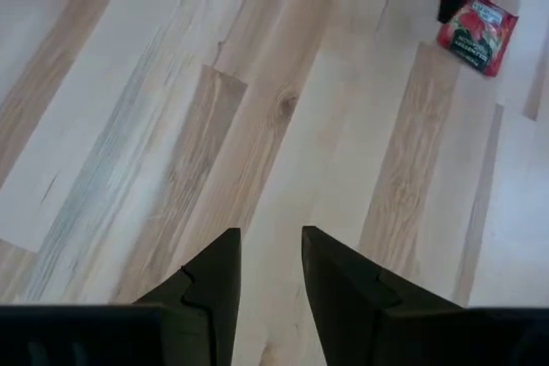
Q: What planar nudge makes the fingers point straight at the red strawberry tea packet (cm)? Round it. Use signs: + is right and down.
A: [21, -9]
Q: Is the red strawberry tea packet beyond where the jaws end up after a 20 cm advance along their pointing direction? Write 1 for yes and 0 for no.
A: 1
